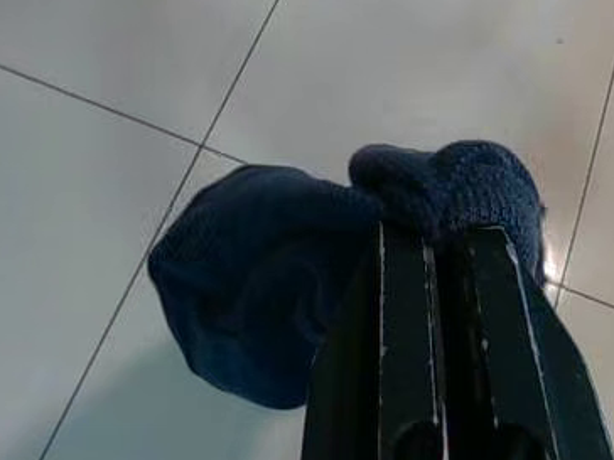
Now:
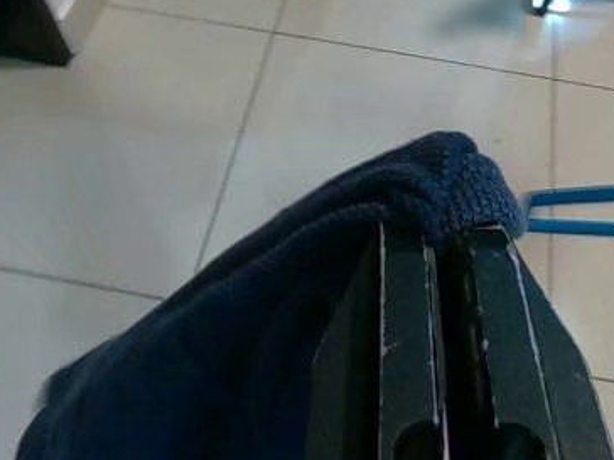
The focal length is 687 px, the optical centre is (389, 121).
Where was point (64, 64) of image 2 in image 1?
out of view
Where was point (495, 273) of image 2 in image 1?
on the gripper
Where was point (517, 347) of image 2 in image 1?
on the gripper
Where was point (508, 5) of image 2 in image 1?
out of view
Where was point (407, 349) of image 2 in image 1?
on the gripper
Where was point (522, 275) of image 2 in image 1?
on the gripper
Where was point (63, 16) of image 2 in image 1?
out of view
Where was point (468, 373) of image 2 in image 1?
on the gripper
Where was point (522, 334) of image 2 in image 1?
on the gripper
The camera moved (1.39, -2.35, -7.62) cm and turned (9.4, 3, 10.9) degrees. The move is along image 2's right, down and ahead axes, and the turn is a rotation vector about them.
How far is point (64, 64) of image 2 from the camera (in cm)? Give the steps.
In image 1: out of view, so can't triangulate
Estimated depth ≈ 110.0 cm
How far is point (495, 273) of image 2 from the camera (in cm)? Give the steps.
In image 1: it moves with the camera, so can't triangulate
Estimated depth ≈ 8.4 cm
